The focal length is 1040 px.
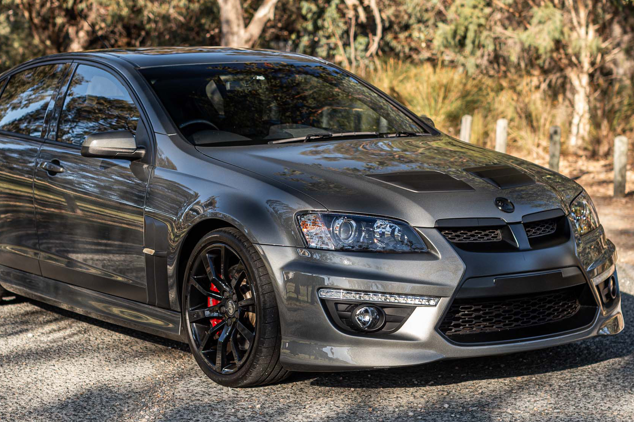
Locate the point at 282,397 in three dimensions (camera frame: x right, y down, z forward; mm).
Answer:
(-169, 919, 5160)

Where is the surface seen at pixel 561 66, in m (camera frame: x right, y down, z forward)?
(4.54, -2.70, 19.48)

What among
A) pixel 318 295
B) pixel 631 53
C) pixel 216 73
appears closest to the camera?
pixel 318 295

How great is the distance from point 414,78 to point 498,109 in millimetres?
1555

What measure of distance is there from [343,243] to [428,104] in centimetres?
1265

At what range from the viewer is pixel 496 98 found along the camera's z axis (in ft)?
57.5

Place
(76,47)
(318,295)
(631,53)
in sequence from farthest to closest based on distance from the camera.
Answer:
(76,47) > (631,53) > (318,295)

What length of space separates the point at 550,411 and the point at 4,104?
4.25 m

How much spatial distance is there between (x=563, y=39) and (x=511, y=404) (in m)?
14.5

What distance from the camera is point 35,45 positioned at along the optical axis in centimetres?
5200

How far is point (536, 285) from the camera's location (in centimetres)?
498

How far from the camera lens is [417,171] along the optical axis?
17.4 ft

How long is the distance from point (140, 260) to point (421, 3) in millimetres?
19708

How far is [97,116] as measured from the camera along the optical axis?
20.3 feet

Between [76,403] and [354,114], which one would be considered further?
[354,114]

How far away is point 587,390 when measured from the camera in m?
5.25

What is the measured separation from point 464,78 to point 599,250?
12.5 m

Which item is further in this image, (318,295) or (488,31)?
(488,31)

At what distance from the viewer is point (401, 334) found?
4.85 m

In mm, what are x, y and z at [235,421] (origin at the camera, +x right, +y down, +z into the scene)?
(-374, 962, 4779)

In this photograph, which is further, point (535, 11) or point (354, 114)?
point (535, 11)

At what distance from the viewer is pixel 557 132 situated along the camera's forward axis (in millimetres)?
14590

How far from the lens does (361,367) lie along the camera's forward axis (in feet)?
15.9
